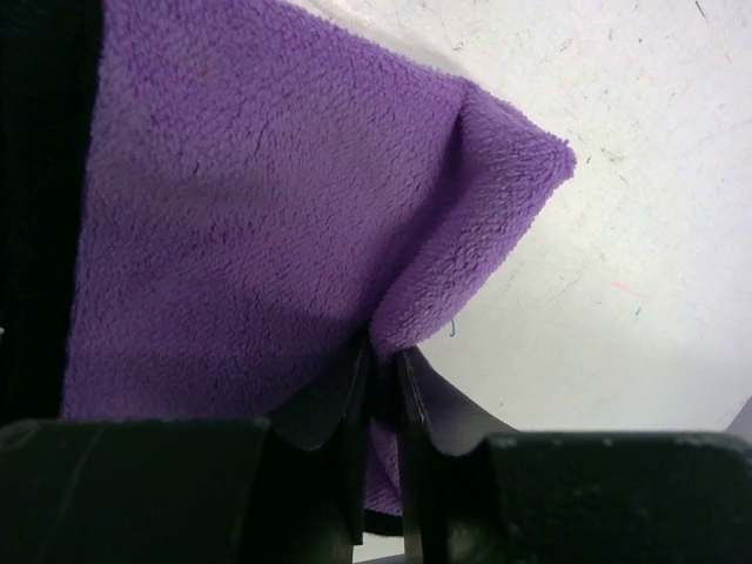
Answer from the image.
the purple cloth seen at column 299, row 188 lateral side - left
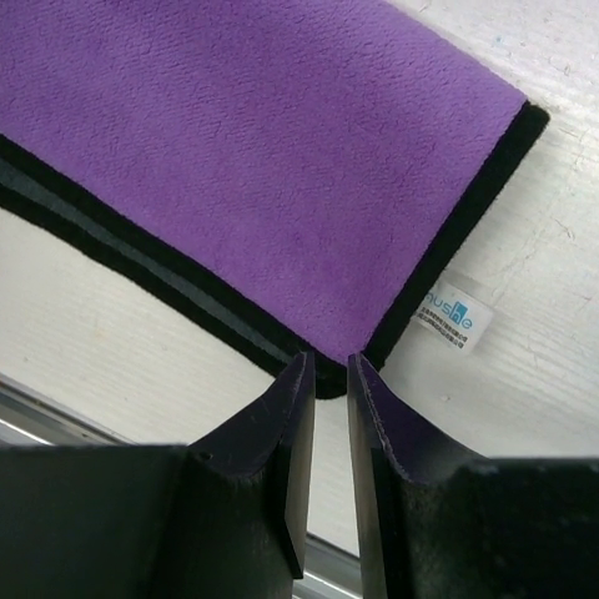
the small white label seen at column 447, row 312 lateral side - right
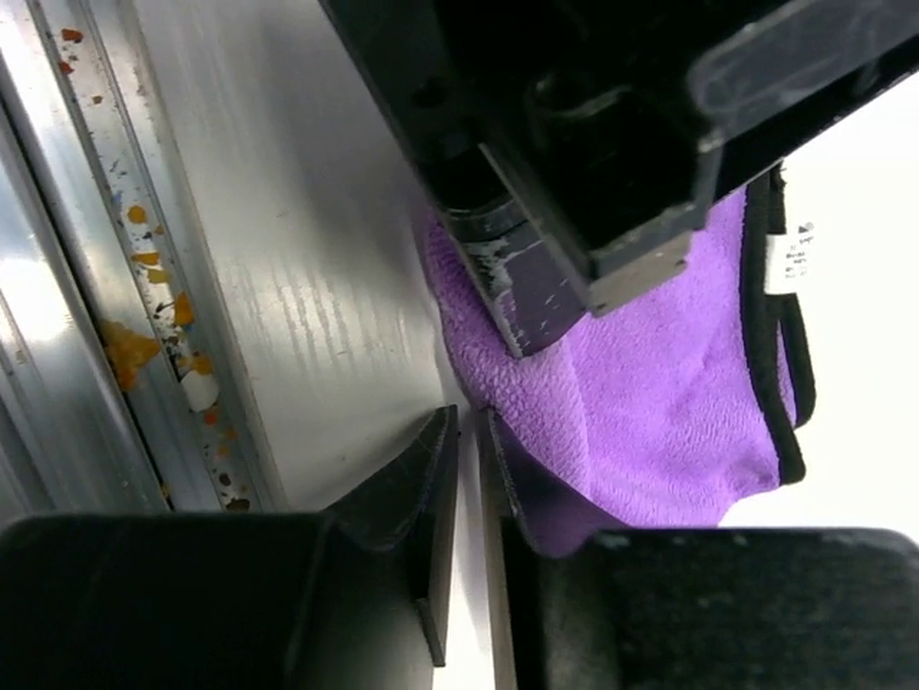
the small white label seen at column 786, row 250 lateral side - right
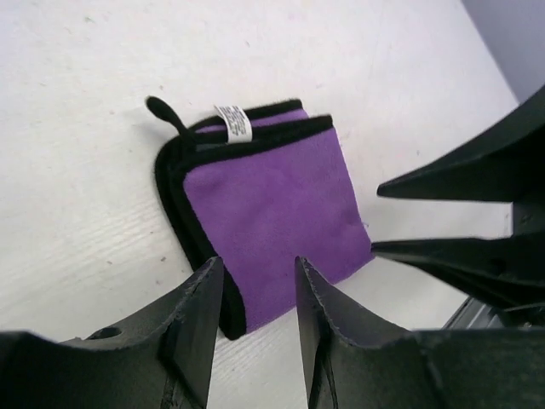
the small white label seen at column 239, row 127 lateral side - left
